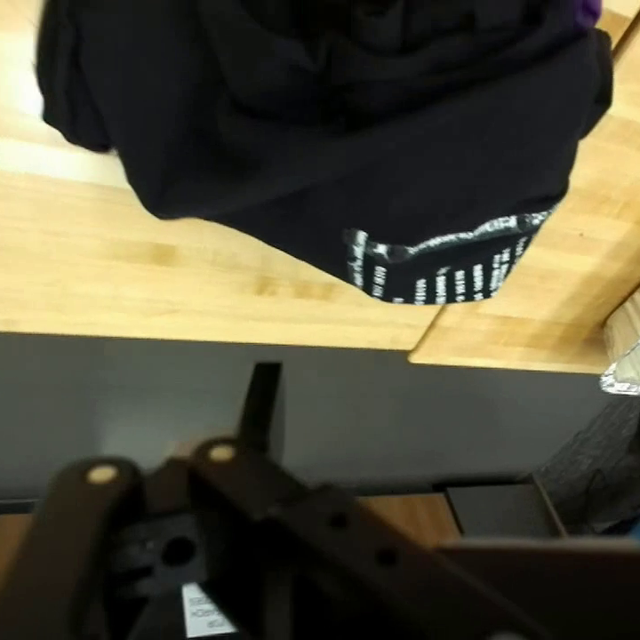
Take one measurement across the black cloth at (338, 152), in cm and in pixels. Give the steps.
Physical size ≈ 34.0 cm
Endpoints: (97, 152), (577, 152)
Size in the image = 577 − 97 = 480 px
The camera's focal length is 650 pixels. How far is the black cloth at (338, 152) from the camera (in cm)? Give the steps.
Depth = focal length × physical size ÷ size in the image = 650 × 34.0 ÷ 480 = 46.0 cm
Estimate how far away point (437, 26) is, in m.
0.40
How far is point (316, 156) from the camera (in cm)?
43.0
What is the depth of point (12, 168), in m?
0.46
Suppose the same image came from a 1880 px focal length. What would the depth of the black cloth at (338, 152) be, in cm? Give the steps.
Depth = focal length × physical size ÷ size in the image = 1880 × 34.0 ÷ 480 = 133.2 cm
